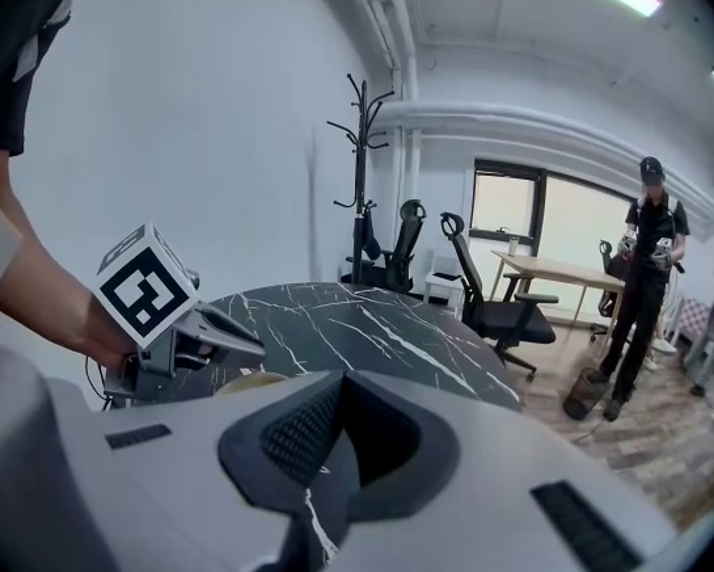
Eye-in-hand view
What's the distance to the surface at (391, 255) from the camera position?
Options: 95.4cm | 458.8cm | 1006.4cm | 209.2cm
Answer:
209.2cm
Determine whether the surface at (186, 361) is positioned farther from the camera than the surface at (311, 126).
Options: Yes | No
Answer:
No
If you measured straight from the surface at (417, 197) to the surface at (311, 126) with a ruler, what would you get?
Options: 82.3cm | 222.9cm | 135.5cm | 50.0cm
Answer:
135.5cm
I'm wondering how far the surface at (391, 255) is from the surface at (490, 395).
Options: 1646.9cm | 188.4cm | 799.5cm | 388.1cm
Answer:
188.4cm
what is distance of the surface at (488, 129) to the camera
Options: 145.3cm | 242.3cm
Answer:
145.3cm
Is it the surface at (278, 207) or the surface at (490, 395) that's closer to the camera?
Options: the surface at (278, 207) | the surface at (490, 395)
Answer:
the surface at (490, 395)
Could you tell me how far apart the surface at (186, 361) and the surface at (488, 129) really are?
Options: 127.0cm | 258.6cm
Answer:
258.6cm
